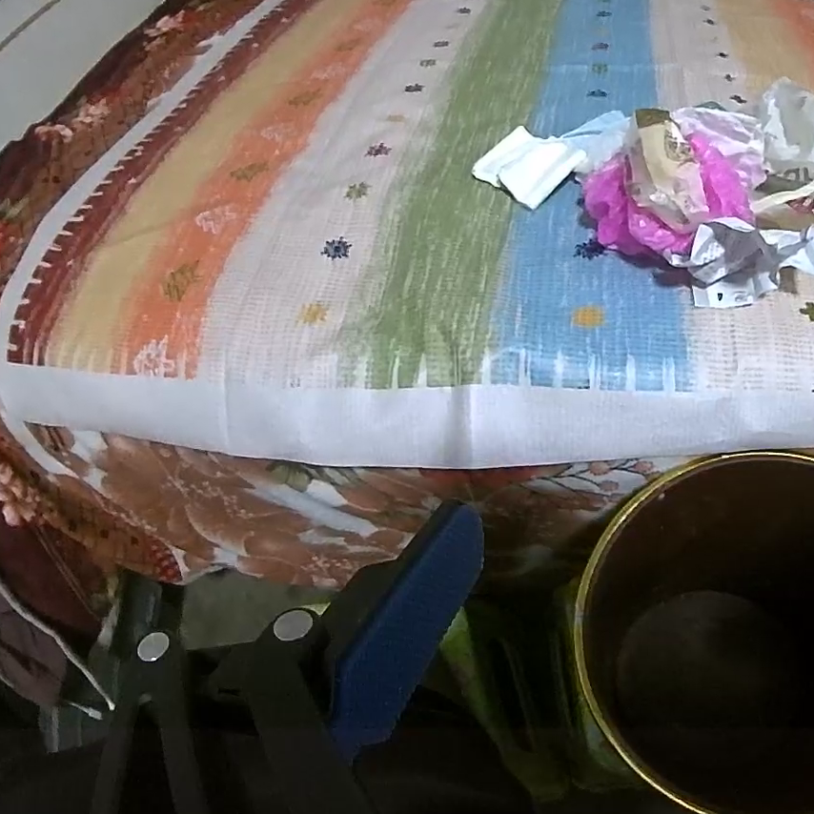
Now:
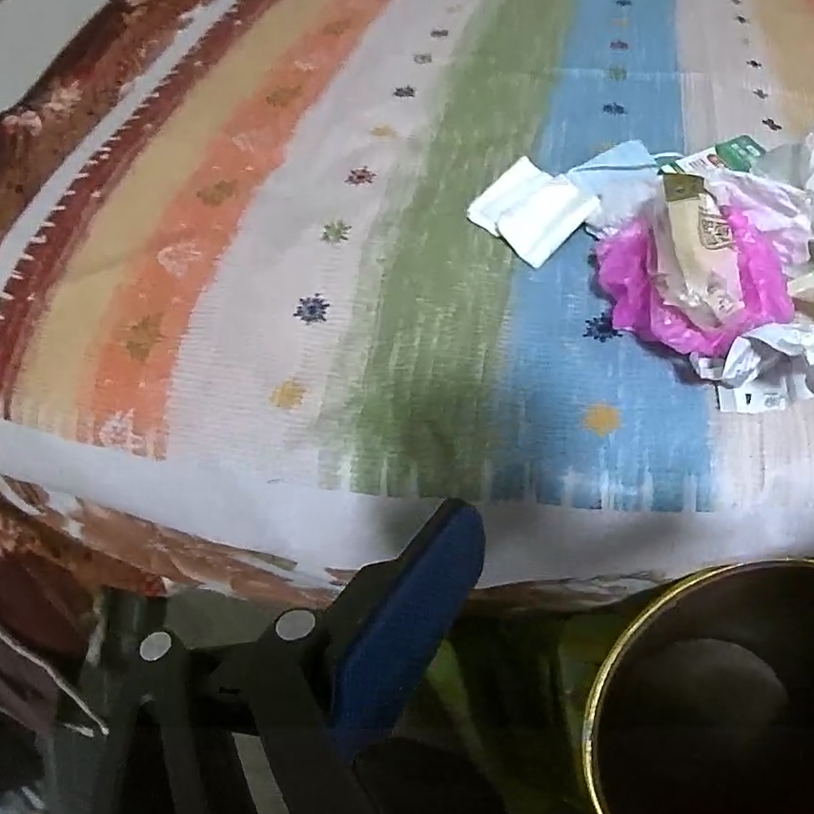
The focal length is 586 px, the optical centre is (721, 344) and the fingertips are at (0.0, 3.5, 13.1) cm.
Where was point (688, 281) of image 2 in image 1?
[656, 185]
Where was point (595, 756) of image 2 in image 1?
[586, 642]
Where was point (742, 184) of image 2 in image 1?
[703, 118]
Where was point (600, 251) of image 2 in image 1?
[585, 189]
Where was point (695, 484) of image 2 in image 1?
[673, 366]
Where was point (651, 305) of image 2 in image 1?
[628, 215]
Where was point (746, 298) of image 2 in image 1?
[710, 203]
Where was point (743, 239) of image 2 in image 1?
[704, 156]
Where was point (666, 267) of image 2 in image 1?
[639, 178]
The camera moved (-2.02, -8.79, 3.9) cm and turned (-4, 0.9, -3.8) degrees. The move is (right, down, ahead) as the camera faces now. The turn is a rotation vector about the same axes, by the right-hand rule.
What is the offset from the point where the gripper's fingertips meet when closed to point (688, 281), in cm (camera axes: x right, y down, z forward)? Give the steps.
Match in image 1: (656, 185)
Lens distortion: small
With the camera's turn undone = (656, 185) rotated by (4, -0.9, 3.8) degrees = (657, 135)
Disparity in y = 135 - 281 = -146 px
Pixels from centre = 135 - 344 = -209 px
Depth = (focal length * move down - pixels from centre * move ahead) / disparity = (586 * (-8.79) - (-209) * 3.9) / (-146) = (-5150.94 - (-815.1)) / (-146) = -4335.84 / (-146) = 29.7 cm
Right of the camera = (x - centre x) * depth / focal length = (688 - 721) * 29.7 / 586 = -1.7 cm
Down from the camera = (y - centre y) * depth / focal length = (281 - 344) * 29.7 / 586 = -3.2 cm
Offset = (right, down, depth) - fingertips = (-1.7, -3.2, 29.7) - (0.0, 3.5, 13.1) = (-1.7, -6.7, 16.6) cm
Between the fingers? no
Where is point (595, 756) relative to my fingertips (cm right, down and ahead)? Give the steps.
Match in image 1: (586, 642)
Lens distortion: too large to triangulate
Depth by eye ≈ 25.5 cm
Right of the camera ≈ -6.8 cm
Down from the camera ≈ 22.3 cm
Offset = (right, down, depth) - fingertips = (-6.8, 22.3, 25.5) - (0.0, 3.5, 13.1) = (-6.8, 18.8, 12.4) cm
Between the fingers? no
